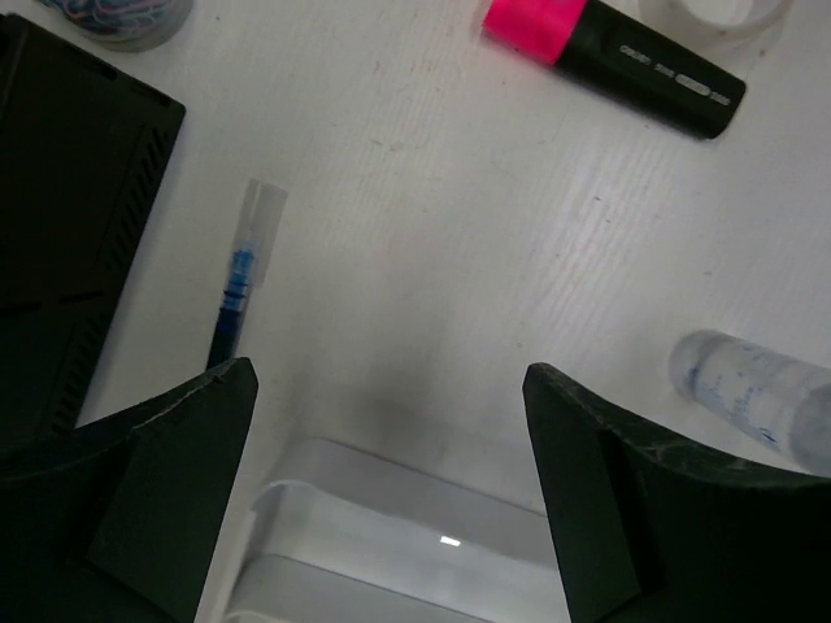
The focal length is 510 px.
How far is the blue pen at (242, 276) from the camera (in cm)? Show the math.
True size ≈ 1.4 cm
Endpoints: (230, 273), (261, 282)
Size in pixels = sqrt((261 - 230)^2 + (282 - 273)^2) = 32 px
Distance from the camera = focal length * true size / size in pixels = 510 * 1.4 / 32 = 22.3 cm
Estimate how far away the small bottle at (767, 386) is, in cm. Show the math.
True size ≈ 2.9 cm
Endpoints: (742, 430), (785, 356)
Size in pixels = sqrt((785 - 742)^2 + (430 - 356)^2) = 86 px
Distance from the camera = focal length * true size / size in pixels = 510 * 2.9 / 86 = 17.2 cm
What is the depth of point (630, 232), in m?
0.22
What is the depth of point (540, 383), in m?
0.13
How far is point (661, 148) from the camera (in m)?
0.21
